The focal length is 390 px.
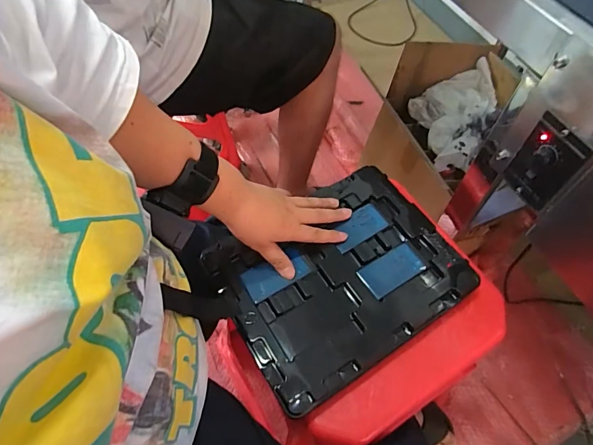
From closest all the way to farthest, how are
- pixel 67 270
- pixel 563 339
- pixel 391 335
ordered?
pixel 67 270, pixel 391 335, pixel 563 339

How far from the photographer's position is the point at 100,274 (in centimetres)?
17.9

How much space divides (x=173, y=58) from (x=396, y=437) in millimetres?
617

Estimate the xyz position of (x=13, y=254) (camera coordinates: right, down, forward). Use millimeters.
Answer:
(-111, 13, 157)

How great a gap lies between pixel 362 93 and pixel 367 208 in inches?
35.92

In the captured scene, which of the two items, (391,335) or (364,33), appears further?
(364,33)

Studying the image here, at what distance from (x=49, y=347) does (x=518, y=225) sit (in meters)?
1.02

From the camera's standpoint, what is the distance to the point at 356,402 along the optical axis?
1.381ft

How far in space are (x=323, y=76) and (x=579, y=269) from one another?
0.60 meters

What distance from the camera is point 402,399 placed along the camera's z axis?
1.406 ft

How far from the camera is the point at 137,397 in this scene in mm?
236

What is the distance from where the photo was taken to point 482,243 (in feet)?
2.97

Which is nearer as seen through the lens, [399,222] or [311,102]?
[399,222]

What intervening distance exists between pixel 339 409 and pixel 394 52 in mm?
1421

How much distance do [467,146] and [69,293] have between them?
82.7 centimetres

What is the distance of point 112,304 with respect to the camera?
22.3 centimetres

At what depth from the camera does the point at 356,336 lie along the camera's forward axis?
42.9 centimetres

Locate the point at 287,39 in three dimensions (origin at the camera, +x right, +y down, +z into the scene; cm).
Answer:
(-1.4, -33.0, 69.9)

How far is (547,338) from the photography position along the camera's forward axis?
0.89 m

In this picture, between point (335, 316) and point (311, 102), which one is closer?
point (335, 316)

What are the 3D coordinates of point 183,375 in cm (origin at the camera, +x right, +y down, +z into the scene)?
(-8.5, 11.6, 29.6)

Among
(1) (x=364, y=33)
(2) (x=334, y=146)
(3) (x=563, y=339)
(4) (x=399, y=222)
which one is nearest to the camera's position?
(4) (x=399, y=222)

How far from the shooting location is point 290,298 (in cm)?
45.2
